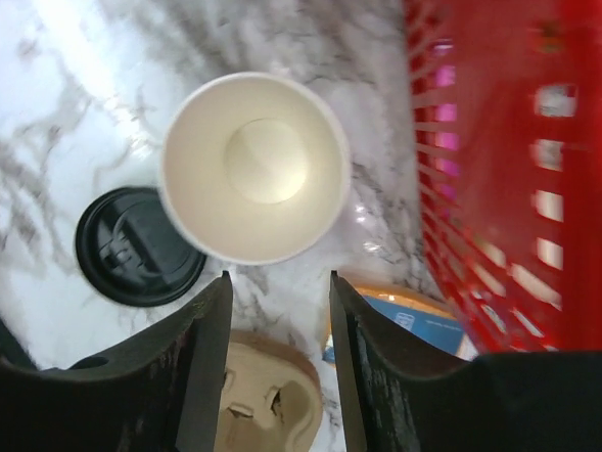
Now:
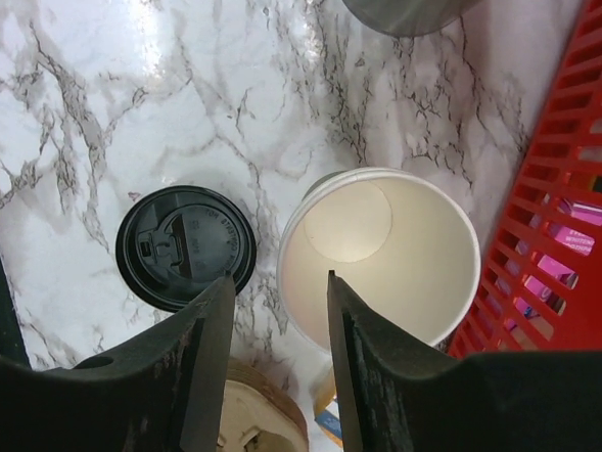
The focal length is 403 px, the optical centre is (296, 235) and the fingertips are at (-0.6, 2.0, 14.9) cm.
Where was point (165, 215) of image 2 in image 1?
[113, 224]
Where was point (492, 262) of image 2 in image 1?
[420, 144]
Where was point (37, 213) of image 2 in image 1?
[16, 269]
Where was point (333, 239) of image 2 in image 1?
[261, 184]
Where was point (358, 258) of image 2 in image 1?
[291, 192]
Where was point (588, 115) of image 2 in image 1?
out of view
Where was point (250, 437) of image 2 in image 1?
[272, 397]
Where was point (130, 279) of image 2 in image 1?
[109, 293]
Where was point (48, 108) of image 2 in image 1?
out of view
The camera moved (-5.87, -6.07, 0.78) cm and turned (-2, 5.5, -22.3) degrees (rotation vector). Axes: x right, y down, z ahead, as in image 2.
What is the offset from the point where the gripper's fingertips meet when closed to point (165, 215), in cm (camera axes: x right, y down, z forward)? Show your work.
In image 1: (113, 224)
Lens distortion: small
Corrected for the turn = (113, 224) rotated by (2, -5.5, 22.3) degrees = (86, 129)
Shift in y = 129 - 215 = -86 px
Pixels from centre = 129 - 235 = -106 px
Depth = (focal length * move down - pixels from centre * move ahead) / shift = (403 * (-6.07) - (-106) * 0.78) / (-86) = (-2446.21 - (-82.68)) / (-86) = -2363.53 / (-86) = 27.5 cm
Right of the camera = (x - centre x) * depth / focal length = (165 - 296) * 27.5 / 403 = -8.9 cm
Down from the camera = (y - centre y) * depth / focal length = (215 - 235) * 27.5 / 403 = -1.4 cm
Offset = (right, down, depth) - fingertips = (-8.9, -1.4, 27.5) - (-0.6, 2.0, 14.9) = (-8.3, -3.4, 12.6) cm
Between the fingers? no
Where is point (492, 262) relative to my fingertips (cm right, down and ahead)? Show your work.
In image 1: (420, 144)
Lens distortion: small
Corrected for the turn = (420, 144) rotated by (2, -5.5, 22.3) degrees = (407, 178)
Shift in x = 407 - 492 = -85 px
Pixels from centre = 407 - 296 = 111 px
Depth = (focal length * move right - pixels from centre * move ahead) / shift = (403 * (-5.87) - 111 * 0.78) / (-85) = (-2365.61 - 86.58) / (-85) = -2452.19 / (-85) = 28.8 cm
Right of the camera: about 14.2 cm
Down from the camera: about 2.0 cm
Offset = (right, down, depth) - fingertips = (14.2, 2.0, 28.8) - (-0.6, 2.0, 14.9) = (14.8, 0.0, 13.9) cm
Between the fingers? no
